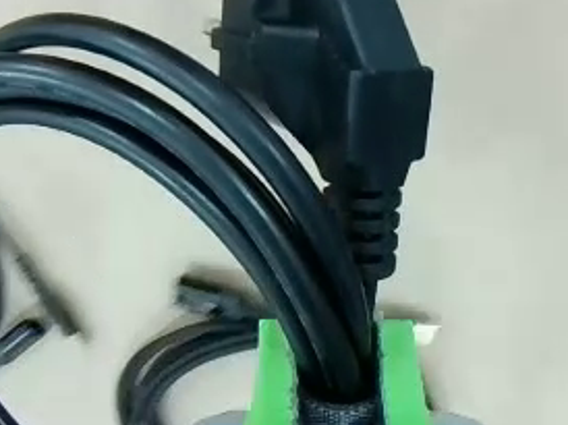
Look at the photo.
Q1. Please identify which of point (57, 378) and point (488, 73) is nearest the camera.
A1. Point (488, 73), by the look of it.

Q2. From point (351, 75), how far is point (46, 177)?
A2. Roughly 254 mm in a straight line.

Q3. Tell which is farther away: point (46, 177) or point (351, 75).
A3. That would be point (46, 177).

